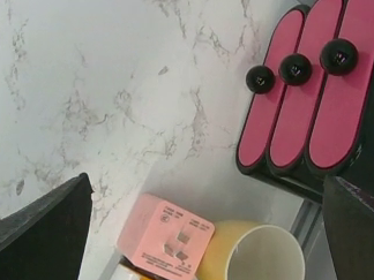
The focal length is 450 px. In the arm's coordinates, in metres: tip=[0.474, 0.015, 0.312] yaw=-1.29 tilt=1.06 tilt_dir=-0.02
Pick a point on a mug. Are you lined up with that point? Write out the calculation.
Mug: pixel (259, 271)
Going straight down, the gripper lands at: (57, 182)
Gap right in the image ≈ 0.173 m
Gap up in the image ≈ -0.084 m
Image right, in the arm's axes = (cos(yaw), sin(yaw)) = (cos(-1.29), sin(-1.29)) = (0.277, -0.961)
Image up, in the arm's axes = (-sin(yaw), cos(yaw)) = (0.961, 0.277)
Move = gap right * image right + gap up * image up = 0.173 * (0.277, -0.961) + (-0.084) * (0.961, 0.277) = (-0.033, -0.190) m
Goal = tip + move = (0.474, 0.015) + (-0.033, -0.190) = (0.441, -0.175) m
Length of the move = sqrt((-0.033)^2 + (-0.190)^2) = 0.193 m
Lined up (within 0.02 m)? 0.193 >= 0.02, so no
